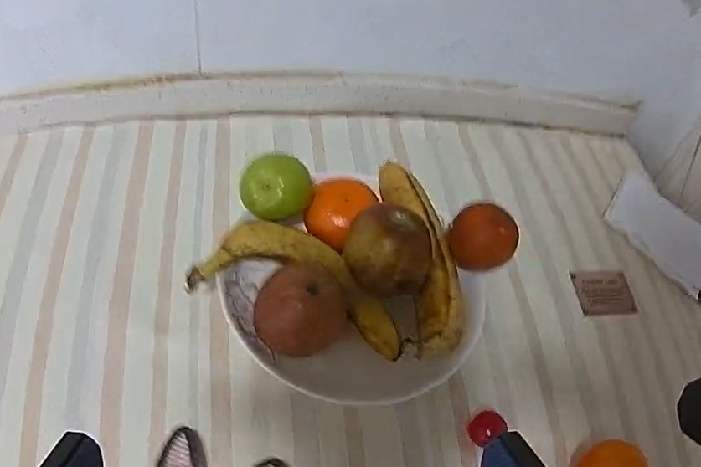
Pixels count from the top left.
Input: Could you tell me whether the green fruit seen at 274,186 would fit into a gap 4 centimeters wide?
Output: No.
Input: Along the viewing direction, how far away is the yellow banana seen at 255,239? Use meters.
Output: Approximately 0.368 meters.
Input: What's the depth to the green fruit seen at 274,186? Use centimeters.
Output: Approximately 35.9 centimeters.
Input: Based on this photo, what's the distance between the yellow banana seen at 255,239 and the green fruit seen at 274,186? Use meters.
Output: Approximately 0.041 meters.
